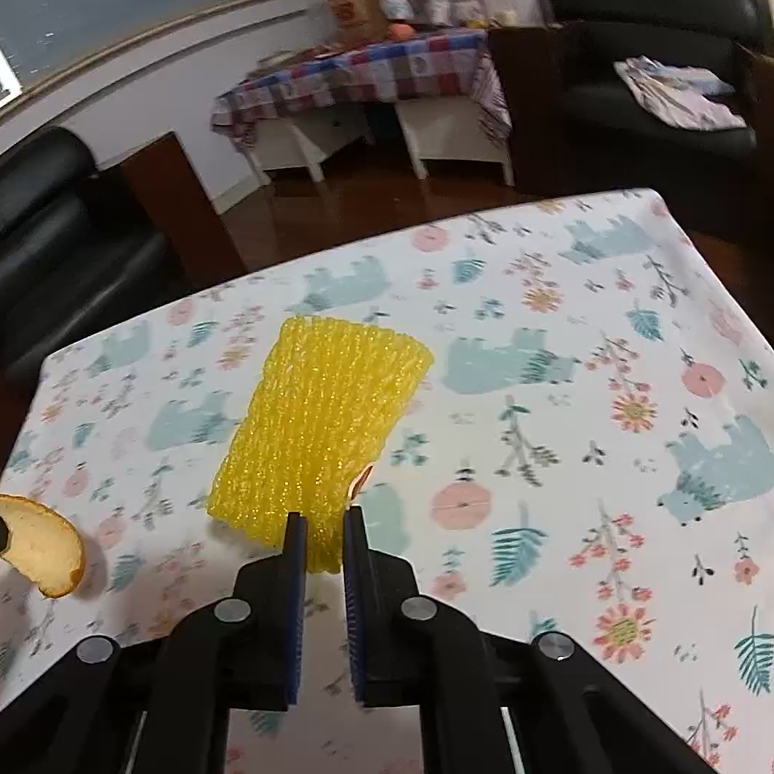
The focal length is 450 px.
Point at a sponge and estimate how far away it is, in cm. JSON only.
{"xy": [338, 383], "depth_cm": 14.1}
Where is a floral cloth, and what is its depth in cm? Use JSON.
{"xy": [604, 462], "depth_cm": 15.1}
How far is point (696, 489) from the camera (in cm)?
12.5
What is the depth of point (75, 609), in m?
0.194
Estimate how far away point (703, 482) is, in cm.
12.5
